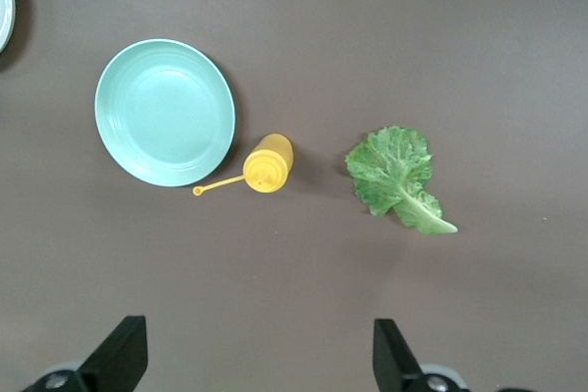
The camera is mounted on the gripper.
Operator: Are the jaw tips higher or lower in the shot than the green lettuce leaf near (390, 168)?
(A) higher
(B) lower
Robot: (B) lower
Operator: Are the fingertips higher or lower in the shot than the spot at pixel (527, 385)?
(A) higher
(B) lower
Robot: (A) higher
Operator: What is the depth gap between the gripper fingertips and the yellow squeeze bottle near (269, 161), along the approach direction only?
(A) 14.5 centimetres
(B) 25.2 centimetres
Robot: (B) 25.2 centimetres
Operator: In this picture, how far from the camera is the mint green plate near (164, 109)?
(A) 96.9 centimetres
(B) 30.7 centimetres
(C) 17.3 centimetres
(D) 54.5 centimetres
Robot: (D) 54.5 centimetres
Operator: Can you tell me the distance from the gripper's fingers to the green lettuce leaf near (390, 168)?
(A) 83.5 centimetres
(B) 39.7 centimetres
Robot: (B) 39.7 centimetres
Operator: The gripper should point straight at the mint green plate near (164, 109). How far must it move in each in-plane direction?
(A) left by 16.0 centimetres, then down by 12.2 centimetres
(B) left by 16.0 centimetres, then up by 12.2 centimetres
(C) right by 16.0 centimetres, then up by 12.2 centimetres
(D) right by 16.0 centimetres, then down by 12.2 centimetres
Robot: (B) left by 16.0 centimetres, then up by 12.2 centimetres
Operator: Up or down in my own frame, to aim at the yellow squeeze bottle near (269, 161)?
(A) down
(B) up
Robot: (B) up
